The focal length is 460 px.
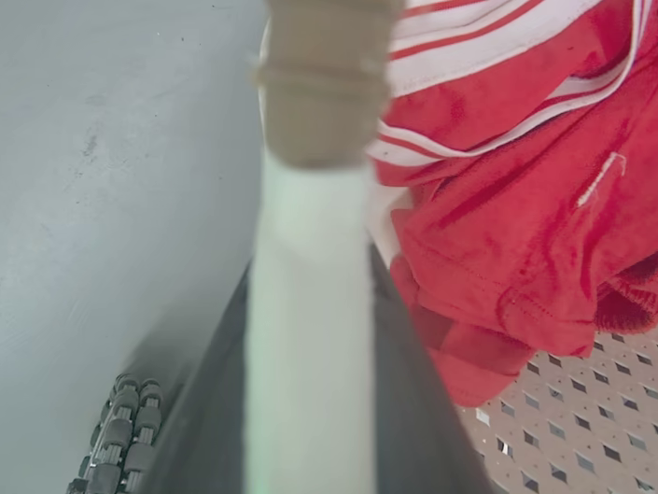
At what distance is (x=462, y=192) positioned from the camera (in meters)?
0.202

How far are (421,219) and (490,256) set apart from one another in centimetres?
3.7

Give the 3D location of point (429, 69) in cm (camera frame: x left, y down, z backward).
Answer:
(-4.1, -7.2, -17.9)

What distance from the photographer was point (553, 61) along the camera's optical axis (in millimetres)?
182

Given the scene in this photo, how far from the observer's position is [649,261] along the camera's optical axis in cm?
24.3

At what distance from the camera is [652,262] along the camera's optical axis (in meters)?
0.242

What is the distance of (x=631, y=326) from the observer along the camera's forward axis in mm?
260

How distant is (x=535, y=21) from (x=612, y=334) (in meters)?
0.184

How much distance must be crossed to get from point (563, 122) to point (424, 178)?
6.4cm

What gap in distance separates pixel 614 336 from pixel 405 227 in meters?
0.152

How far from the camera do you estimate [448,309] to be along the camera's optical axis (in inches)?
9.15

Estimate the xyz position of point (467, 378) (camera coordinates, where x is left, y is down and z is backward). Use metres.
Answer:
(-0.068, 0.065, -0.233)

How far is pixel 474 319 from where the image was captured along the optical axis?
235 mm

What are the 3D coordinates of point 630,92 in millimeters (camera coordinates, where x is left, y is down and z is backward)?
(-126, -64, -184)

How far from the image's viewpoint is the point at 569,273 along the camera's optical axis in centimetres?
21.8

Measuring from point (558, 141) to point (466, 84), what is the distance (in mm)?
47

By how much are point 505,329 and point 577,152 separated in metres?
0.093

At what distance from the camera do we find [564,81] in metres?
0.187
